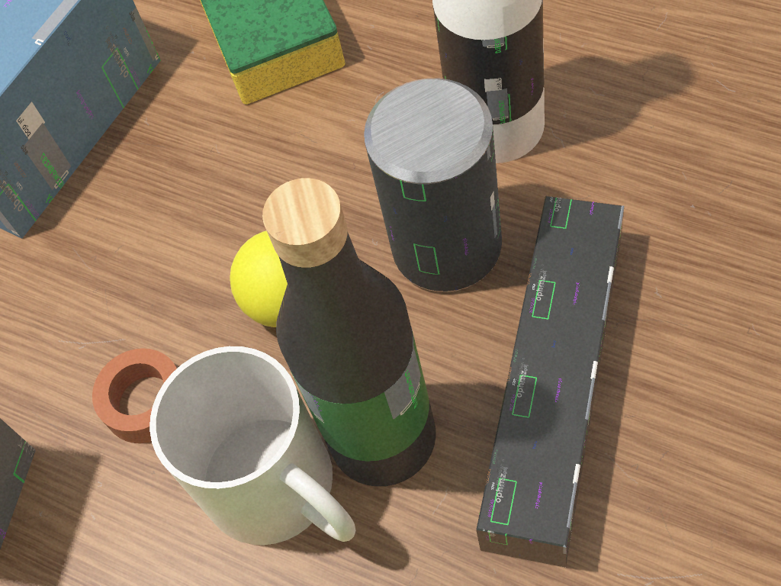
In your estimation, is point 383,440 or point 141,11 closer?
point 383,440

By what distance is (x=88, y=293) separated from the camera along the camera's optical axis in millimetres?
702

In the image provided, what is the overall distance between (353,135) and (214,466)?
0.769ft

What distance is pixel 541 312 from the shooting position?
0.614 metres

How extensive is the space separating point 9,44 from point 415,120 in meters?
0.265

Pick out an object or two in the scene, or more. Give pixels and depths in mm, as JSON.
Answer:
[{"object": "mug", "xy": [236, 436], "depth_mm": 639}]

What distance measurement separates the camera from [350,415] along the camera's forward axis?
0.531 m

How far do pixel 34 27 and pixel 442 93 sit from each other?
26.4cm

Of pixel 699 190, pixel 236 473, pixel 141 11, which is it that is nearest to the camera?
pixel 236 473

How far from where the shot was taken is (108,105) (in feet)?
2.471

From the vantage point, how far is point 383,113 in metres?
0.586

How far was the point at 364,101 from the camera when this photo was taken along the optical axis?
74.7cm

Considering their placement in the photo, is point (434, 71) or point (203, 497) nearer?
point (203, 497)

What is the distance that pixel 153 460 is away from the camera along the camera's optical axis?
0.643m

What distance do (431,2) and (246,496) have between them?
1.279 ft

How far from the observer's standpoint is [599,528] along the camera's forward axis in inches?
23.34

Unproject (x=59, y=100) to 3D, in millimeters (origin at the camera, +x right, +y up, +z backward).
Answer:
(-205, 120, -708)

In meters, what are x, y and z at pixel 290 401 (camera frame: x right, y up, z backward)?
(-0.052, -0.057, -0.599)
